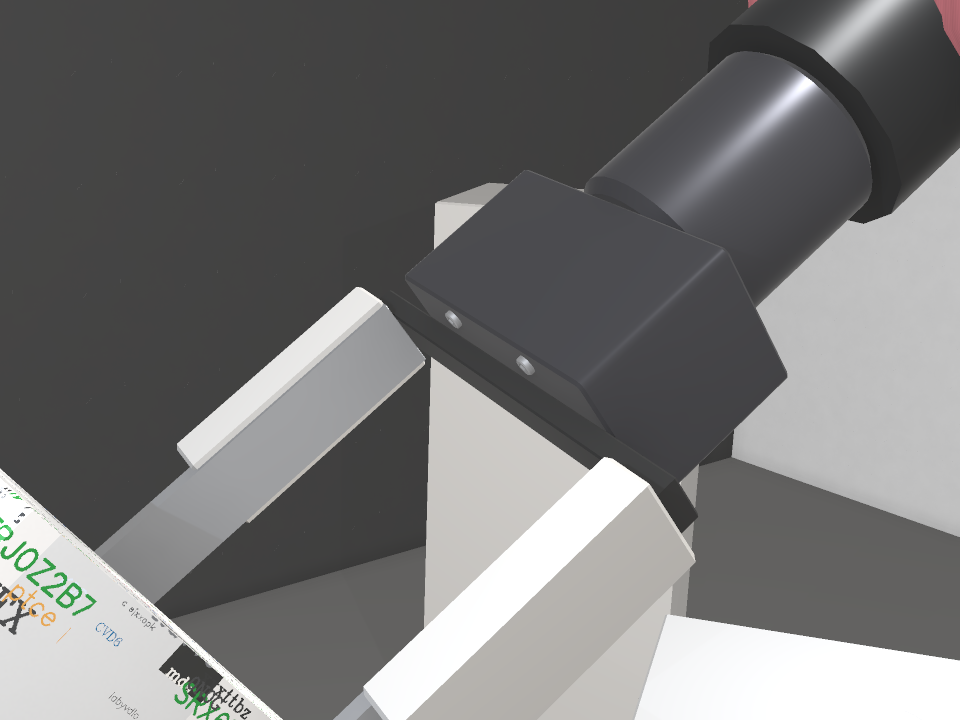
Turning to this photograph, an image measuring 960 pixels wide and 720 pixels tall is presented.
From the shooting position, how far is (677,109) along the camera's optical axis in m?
0.304

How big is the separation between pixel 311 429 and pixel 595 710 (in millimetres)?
2206

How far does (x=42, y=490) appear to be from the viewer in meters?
2.732

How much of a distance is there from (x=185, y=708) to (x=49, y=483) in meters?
2.678

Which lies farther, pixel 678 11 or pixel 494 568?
pixel 678 11

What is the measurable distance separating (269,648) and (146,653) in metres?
2.782

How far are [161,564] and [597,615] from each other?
0.451 feet

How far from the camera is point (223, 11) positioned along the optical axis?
2758mm

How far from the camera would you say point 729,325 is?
0.890 feet

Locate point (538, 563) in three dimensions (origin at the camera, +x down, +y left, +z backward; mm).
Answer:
(40, -11, -238)

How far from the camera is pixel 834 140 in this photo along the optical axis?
292 mm

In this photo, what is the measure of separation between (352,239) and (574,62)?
2.880 ft

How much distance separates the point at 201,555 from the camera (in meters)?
0.333

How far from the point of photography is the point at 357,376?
0.338m

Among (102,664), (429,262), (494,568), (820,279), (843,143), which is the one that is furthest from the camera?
(820,279)

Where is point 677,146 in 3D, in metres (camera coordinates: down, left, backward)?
(-0.051, -0.047, -0.293)

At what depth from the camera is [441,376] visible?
2.341 m

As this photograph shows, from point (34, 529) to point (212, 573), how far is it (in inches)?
116.99

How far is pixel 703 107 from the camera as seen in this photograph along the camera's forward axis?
29.8 cm

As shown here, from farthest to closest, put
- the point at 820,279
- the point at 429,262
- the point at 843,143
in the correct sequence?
the point at 820,279 > the point at 429,262 > the point at 843,143

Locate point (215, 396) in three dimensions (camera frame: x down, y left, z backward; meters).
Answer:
(0.089, 0.643, -2.963)

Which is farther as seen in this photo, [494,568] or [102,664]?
[494,568]
